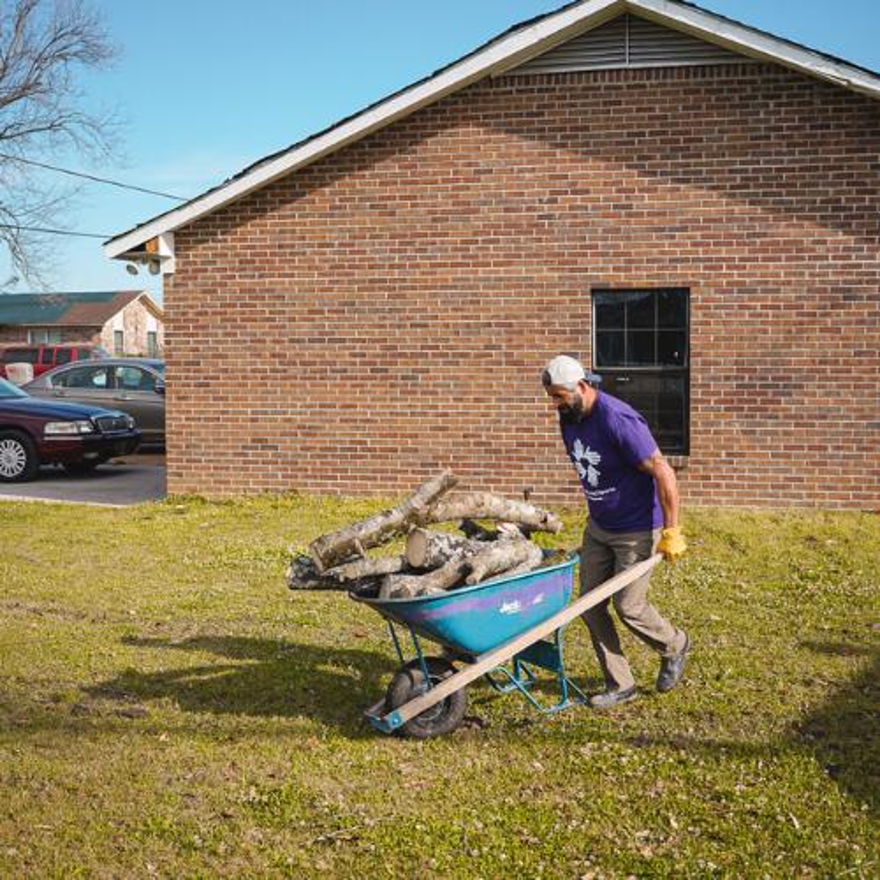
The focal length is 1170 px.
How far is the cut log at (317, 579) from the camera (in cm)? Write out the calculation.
Edges: (286, 583), (344, 584)
Physical span ≈ 31.1 cm
Span in the image = sqrt((344 - 286)^2 + (584 - 583)^2) = 58 px
Depth = focal length * physical span / span in the image = 1170 * 31.1 / 58 = 627.4 cm
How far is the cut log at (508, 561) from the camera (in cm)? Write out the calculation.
Edges: (467, 567), (541, 549)
Physical span ≈ 38.0 cm
Span in the image = sqrt((541 - 467)^2 + (567 - 549)^2) = 76 px
Depth = focal length * physical span / span in the image = 1170 * 38.0 / 76 = 585.0 cm
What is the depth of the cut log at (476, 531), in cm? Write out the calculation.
Edges: (459, 525), (497, 538)
Physical span ≈ 22.7 cm
Span in the image = sqrt((497 - 459)^2 + (538 - 525)^2) = 40 px
Depth = focal length * physical span / span in the image = 1170 * 22.7 / 40 = 664.0 cm
